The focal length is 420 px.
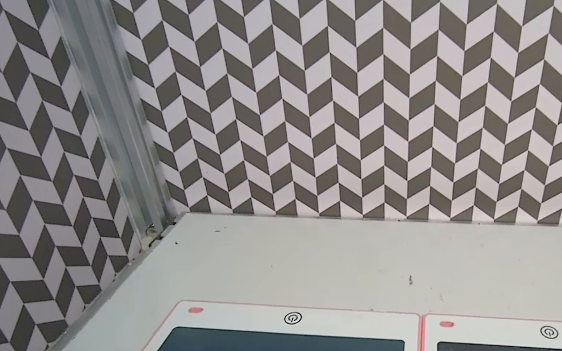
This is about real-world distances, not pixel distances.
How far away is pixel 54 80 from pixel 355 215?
0.31m

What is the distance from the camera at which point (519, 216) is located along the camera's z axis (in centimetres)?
43.5

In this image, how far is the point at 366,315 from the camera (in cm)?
31.5

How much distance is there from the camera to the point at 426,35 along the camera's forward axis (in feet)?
1.35

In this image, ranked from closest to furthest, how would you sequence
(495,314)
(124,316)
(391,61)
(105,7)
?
(495,314) < (124,316) < (391,61) < (105,7)

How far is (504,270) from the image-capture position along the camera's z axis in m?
0.35

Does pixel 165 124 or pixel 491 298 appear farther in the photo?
pixel 165 124

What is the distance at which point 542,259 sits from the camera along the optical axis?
36.0 centimetres

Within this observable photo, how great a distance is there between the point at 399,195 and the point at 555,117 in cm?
17.7

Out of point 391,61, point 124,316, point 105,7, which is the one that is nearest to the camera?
point 124,316

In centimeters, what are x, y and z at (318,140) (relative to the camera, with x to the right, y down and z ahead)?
(4.5, -3.3, 48.0)

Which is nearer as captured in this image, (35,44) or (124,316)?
(124,316)

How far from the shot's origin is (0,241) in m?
0.40

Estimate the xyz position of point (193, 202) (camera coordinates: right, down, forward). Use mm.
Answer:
(-96, 36, 552)

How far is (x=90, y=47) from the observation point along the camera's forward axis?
0.49m

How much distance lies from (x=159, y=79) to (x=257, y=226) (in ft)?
0.58

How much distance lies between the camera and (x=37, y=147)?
44.4 cm

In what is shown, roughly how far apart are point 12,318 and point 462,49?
452 millimetres

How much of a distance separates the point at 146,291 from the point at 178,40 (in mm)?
237

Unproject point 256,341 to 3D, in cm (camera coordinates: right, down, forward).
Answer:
(-1.7, 11.5, 31.2)

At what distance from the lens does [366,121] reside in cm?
45.6

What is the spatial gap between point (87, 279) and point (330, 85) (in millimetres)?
306

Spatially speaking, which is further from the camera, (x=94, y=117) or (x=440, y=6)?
(x=94, y=117)
